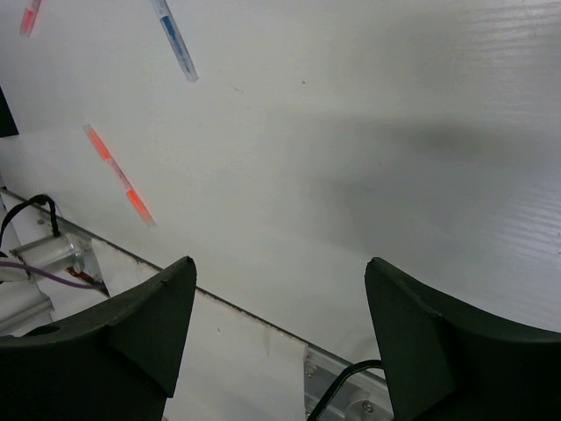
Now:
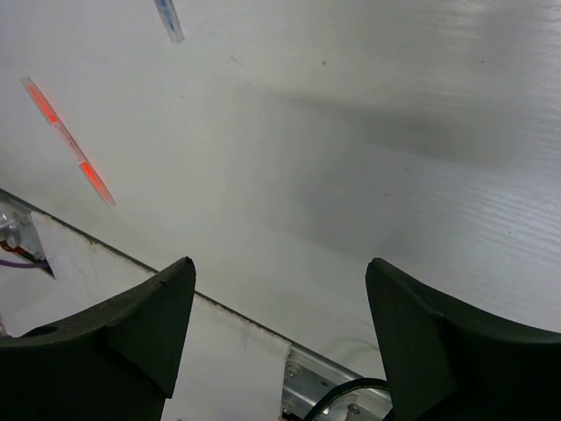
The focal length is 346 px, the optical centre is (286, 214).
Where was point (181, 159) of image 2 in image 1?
[202, 178]
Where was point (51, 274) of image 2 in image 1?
[107, 294]
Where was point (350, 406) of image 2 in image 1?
[364, 404]
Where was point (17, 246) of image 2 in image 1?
[81, 271]
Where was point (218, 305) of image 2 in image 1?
[243, 312]
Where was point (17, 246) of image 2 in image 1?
[81, 272]
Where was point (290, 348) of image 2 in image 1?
[307, 349]
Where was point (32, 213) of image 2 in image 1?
[92, 240]
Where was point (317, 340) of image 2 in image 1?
[330, 339]
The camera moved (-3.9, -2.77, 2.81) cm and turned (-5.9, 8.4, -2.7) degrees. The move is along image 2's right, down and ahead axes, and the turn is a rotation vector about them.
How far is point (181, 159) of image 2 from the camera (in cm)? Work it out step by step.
Same point in image 1: (202, 178)
Lens distortion: small
Corrected for the turn = (202, 178) rotated by (5.9, -8.4, 2.7) degrees = (147, 133)
Disparity in x = 147 − 181 = -34 px
Pixels from centre = 147 − 286 = -139 px
Depth = (focal length × move right − pixels from centre × move ahead) ÷ disparity = (346 × (-3.9) − (-139) × 2.81) ÷ (-34) = (-1349.4 − (-390.59)) ÷ (-34) = -958.81 ÷ (-34) = 28.2 cm
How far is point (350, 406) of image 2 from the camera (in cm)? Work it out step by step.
Same point in image 1: (364, 404)
Lens distortion: small
Corrected for the turn = (364, 404) rotated by (5.9, -8.4, 2.7) degrees = (302, 359)
Disparity in x = 302 − 350 = -48 px
Pixels from centre = 302 − 286 = 16 px
Depth = (focal length × move right − pixels from centre × move ahead) ÷ disparity = (346 × (-3.9) − 16 × 2.81) ÷ (-48) = (-1349.4 − 44.96) ÷ (-48) = -1394.36 ÷ (-48) = 29.0 cm
